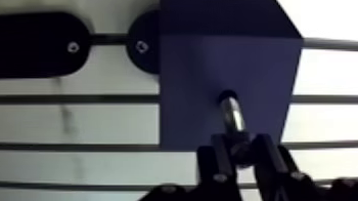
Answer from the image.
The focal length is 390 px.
When the dark blue block at pixel <201, 27> and point <125, 39> are compared by distance to the camera, the closer is the dark blue block at pixel <201, 27>.
When the black holder at pixel <15, 44> and point <287, 63> are compared by distance to the camera, the closer is point <287, 63>.
When point <34, 172> and point <190, 6> are compared by distance to the camera, the closer is point <190, 6>.
When point <269, 140> and point <328, 75> are compared by distance to the camera, the closer is point <269, 140>.
Seen from the camera, point <145, 110> lies at a depth of 30.4 cm.
Going straight from the dark blue block at pixel <201, 27> to point <34, 172> covers 22.5 cm.
